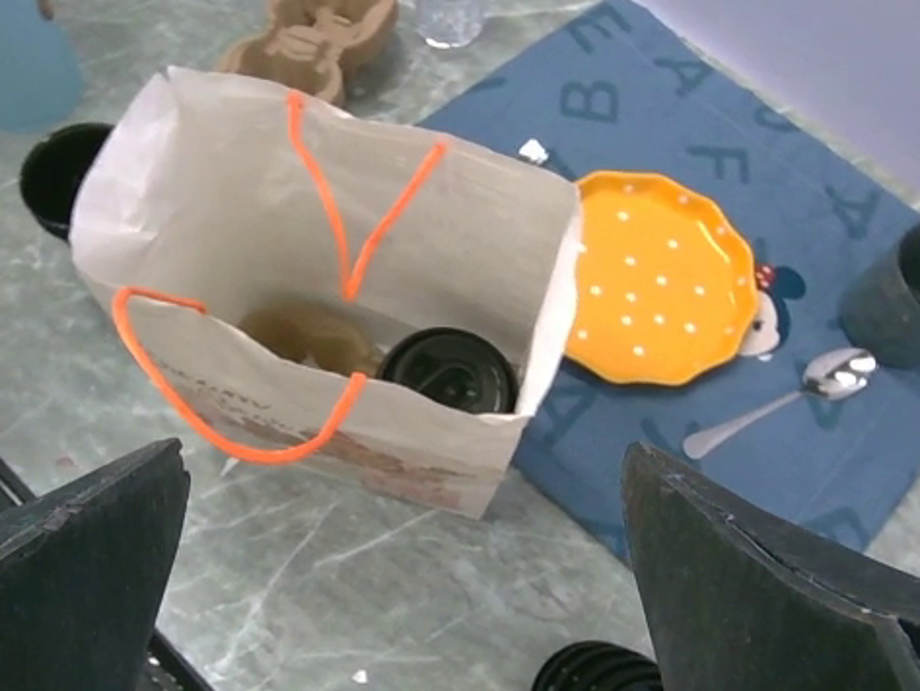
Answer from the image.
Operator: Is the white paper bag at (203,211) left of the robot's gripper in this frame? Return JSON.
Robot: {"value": true}
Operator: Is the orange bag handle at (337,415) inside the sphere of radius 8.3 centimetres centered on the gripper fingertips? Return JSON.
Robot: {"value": false}
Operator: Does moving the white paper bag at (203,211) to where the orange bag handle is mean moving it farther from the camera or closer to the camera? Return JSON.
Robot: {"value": "closer"}
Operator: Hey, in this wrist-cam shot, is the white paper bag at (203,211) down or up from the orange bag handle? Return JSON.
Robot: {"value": "up"}
